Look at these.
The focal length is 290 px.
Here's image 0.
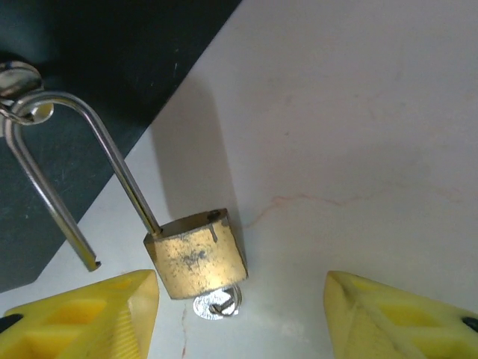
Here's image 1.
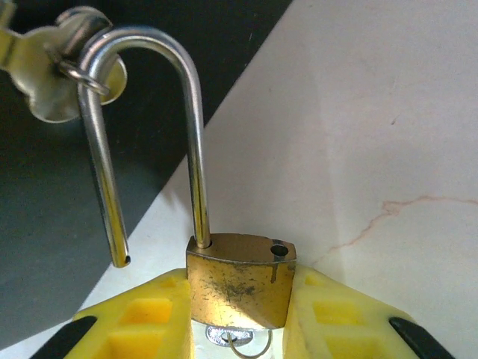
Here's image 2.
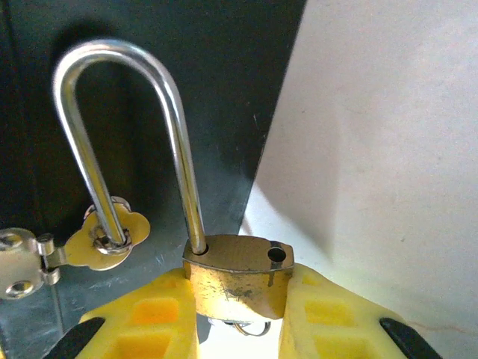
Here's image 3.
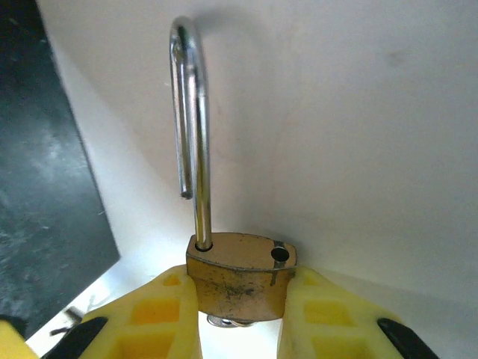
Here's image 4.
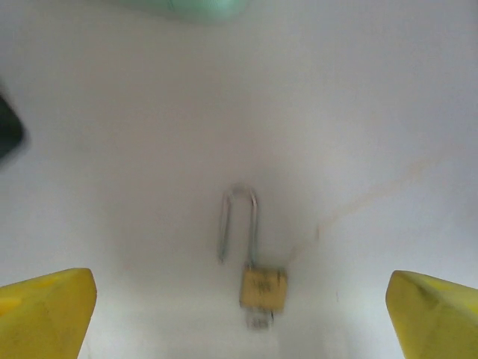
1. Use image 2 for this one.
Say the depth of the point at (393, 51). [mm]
69 mm from the camera.
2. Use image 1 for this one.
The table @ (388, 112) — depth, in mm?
The camera is 84 mm from the table @ (388, 112).
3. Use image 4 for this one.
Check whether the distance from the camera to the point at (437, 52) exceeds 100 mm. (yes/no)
yes
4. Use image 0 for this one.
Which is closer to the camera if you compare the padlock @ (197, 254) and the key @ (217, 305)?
The padlock is in front.
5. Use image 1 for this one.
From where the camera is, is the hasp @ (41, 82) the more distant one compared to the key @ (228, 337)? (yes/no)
no
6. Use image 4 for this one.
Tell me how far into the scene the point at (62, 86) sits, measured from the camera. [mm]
It's roughly 220 mm from the lens.
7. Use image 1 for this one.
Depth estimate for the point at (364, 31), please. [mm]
It's 87 mm away.
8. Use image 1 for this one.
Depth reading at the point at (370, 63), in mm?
86 mm or so.
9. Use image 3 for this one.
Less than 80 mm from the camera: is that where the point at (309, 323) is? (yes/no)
yes
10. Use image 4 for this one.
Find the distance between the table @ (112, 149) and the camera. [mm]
It's roughly 218 mm from the lens.
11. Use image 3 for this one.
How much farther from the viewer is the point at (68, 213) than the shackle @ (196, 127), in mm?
79 mm farther.
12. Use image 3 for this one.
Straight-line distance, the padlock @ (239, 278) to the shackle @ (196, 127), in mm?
About 41 mm apart.
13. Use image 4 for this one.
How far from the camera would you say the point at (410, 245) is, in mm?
Somewhere near 200 mm.
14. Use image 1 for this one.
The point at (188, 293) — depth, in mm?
Looks like 76 mm.
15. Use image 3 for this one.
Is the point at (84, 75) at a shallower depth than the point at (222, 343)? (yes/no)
no
